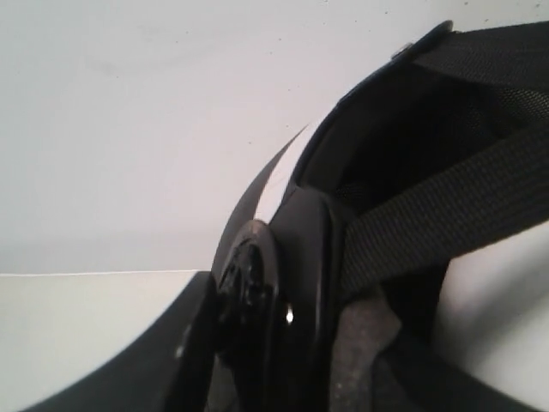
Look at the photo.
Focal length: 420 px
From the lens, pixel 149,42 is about 23.2 inches away.
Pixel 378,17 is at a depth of 19.3 inches.
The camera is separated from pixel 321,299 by 3.5 inches.
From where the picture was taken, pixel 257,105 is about 23.5 inches away.
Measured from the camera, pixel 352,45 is 20.2 inches away.
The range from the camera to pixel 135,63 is 24.5 inches.
